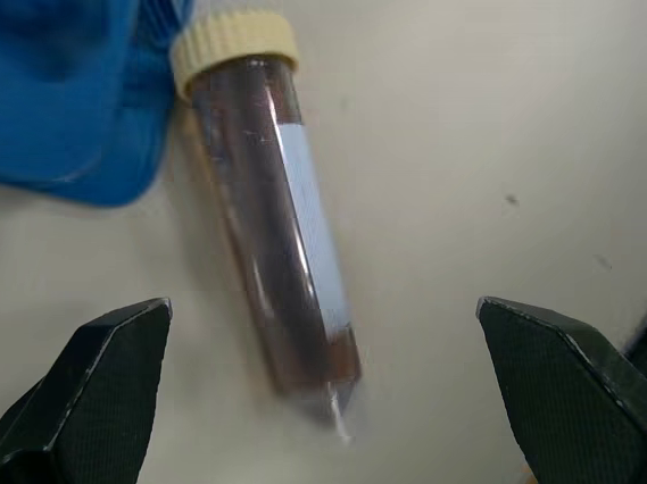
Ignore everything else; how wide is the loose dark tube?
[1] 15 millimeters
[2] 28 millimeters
[2] 28 millimeters
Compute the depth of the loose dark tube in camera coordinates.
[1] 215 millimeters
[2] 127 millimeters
[2] 127 millimeters
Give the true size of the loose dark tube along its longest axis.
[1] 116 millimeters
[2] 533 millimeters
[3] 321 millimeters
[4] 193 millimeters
[1] 116 millimeters
